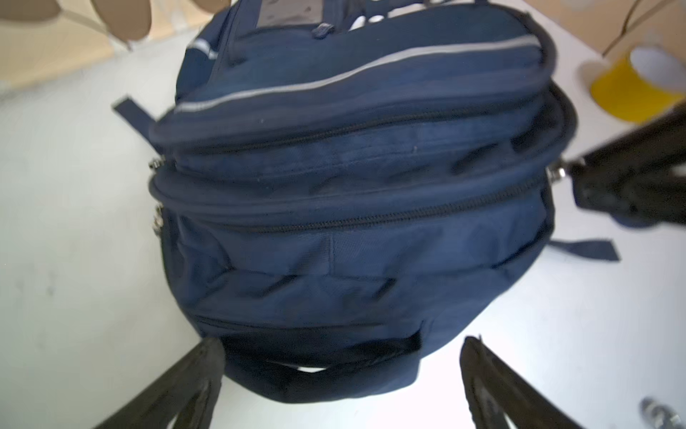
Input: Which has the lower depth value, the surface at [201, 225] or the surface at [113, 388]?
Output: the surface at [201, 225]
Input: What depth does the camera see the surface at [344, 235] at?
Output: 14.8 cm
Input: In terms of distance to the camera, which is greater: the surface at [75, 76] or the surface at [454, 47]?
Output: the surface at [75, 76]
